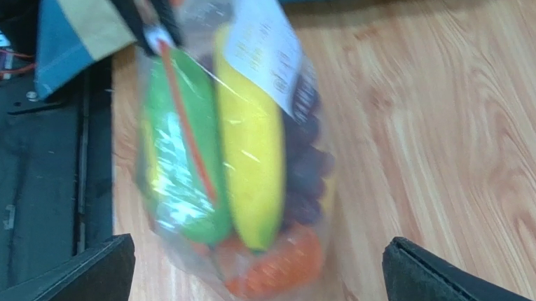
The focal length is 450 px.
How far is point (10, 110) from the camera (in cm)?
49.3
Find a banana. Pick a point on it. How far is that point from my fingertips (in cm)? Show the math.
Where the fingertips would meet: at (255, 248), depth ≈ 14.9 cm
Banana: at (251, 129), depth ≈ 24.9 cm
Forward = object depth − fingertip depth = 24.9 − 14.9 = 10.0 cm
Right of the fingertips ≈ -0.2 cm
Down from the fingertips ≈ -5.3 cm
Straight-line distance = √(forward² + right² + down²) = √(10.0² + (-0.2)² + (-5.3)²) = 11.3 cm
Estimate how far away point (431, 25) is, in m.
0.474
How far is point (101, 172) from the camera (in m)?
0.458
